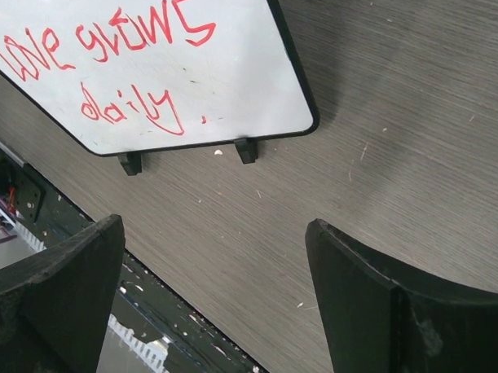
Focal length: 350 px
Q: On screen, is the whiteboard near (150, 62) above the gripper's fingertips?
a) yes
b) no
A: a
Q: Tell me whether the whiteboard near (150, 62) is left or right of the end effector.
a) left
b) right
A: a
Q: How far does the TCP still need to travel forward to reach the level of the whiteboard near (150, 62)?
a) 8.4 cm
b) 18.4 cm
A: b
